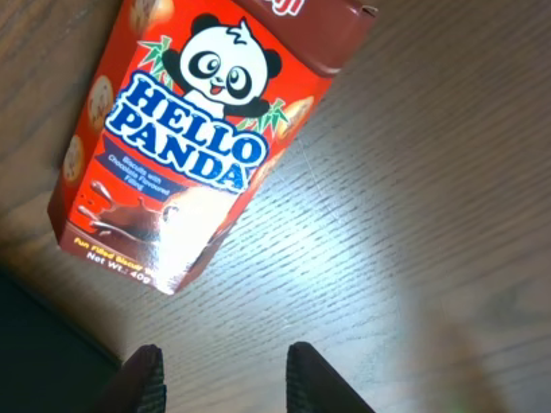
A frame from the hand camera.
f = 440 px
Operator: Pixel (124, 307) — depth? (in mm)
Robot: 258mm
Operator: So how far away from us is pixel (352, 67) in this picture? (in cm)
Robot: 19.0cm
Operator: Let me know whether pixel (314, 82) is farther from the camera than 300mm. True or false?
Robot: false
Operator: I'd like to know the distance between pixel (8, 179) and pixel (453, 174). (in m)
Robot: 0.220m
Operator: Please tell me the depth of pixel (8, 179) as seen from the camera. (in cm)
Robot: 20.5cm
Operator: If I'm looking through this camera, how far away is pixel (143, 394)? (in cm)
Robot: 7.0cm
